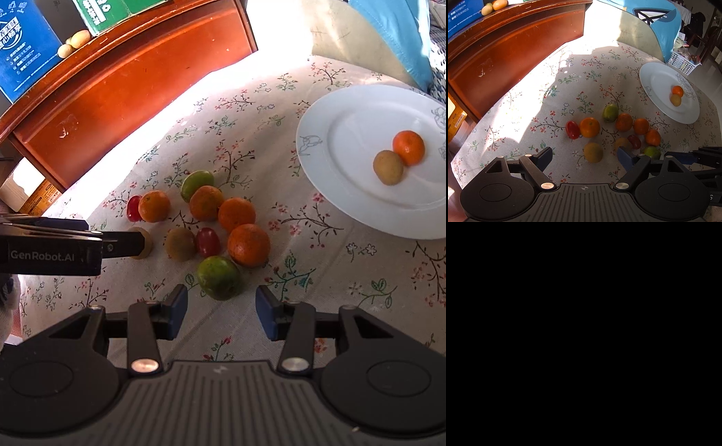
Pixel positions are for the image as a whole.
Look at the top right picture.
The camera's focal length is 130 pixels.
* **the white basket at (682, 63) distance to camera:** 88.8 cm
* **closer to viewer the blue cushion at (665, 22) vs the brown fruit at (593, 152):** the brown fruit
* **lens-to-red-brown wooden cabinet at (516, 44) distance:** 20.7 cm
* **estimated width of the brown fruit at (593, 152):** 2.8 cm
